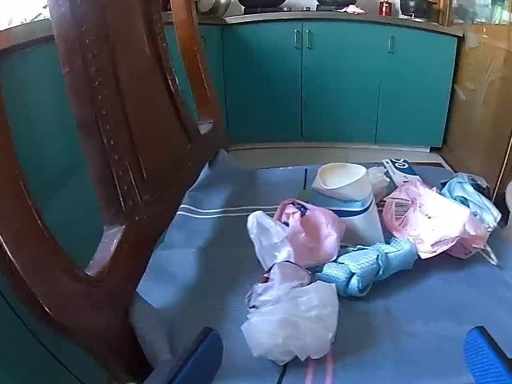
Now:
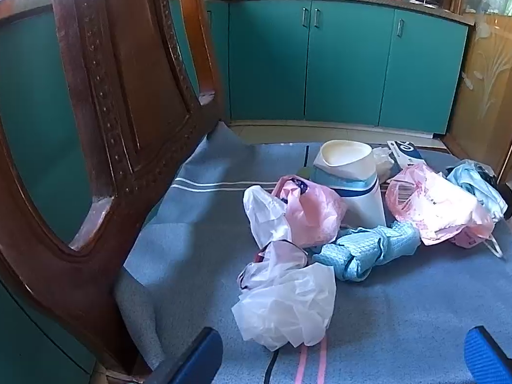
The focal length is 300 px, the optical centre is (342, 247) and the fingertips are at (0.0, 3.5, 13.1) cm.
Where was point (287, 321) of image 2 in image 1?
[294, 336]
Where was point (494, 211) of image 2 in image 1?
[488, 221]
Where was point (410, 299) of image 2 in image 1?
[410, 310]
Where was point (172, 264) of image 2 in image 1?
[182, 288]
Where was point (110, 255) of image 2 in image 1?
[123, 280]
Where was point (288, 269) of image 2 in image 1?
[293, 288]
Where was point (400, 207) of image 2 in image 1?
[397, 224]
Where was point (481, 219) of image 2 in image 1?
[474, 230]
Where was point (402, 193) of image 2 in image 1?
[398, 210]
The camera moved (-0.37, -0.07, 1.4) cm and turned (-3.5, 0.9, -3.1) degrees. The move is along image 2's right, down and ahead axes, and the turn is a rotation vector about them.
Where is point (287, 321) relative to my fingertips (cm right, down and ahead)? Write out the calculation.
In image 1: (294, 336)
Lens distortion: small
Corrected for the turn = (294, 336) rotated by (3.5, -0.9, 3.1) degrees = (286, 314)
Parallax in y = 314 - 321 = -7 px, too small to triangulate
Estimated depth ≈ 18.4 cm
Right of the camera ≈ -3.5 cm
Down from the camera ≈ 4.8 cm
From the fingertips = (right, down, depth) - fingertips = (-3.5, 4.8, 18.4) - (0.0, 3.5, 13.1) = (-3.5, 1.3, 5.3) cm
Between the fingers? no
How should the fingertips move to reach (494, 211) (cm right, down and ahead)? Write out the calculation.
In image 1: (488, 221)
Lens distortion: too large to triangulate
Estimated depth ≈ 30.2 cm
Right of the camera ≈ 17.1 cm
Down from the camera ≈ -4.0 cm
From the fingertips = (right, down, depth) - fingertips = (17.1, -4.0, 30.2) - (0.0, 3.5, 13.1) = (17.1, -7.5, 17.1) cm
Between the fingers? no
